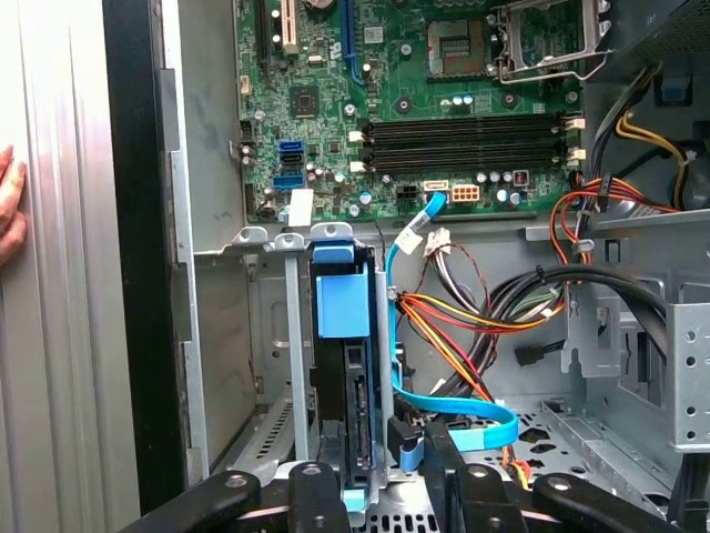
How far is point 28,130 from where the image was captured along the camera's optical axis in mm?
346

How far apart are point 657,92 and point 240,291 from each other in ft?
1.094

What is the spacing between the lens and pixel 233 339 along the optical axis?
29.5 cm

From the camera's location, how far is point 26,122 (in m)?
0.346

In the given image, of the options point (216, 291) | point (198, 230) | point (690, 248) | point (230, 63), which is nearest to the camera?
point (690, 248)

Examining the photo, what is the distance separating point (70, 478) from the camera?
0.359 metres

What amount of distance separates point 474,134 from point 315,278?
7.38 inches

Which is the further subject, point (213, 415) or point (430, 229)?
point (430, 229)

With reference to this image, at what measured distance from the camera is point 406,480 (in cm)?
22.1

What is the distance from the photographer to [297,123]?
316 mm

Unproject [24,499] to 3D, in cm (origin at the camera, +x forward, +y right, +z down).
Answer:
(36.1, -27.4, 18.8)

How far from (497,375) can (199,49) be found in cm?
30.2

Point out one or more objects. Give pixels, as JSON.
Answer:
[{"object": "blue data cable", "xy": [454, 403]}]

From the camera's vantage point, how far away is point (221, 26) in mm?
293

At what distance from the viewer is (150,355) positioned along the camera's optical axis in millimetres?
170

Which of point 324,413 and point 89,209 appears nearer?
point 324,413

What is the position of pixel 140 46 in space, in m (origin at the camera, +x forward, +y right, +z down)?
(0.164, -0.081, -0.085)

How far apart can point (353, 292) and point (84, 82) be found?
30.9 centimetres
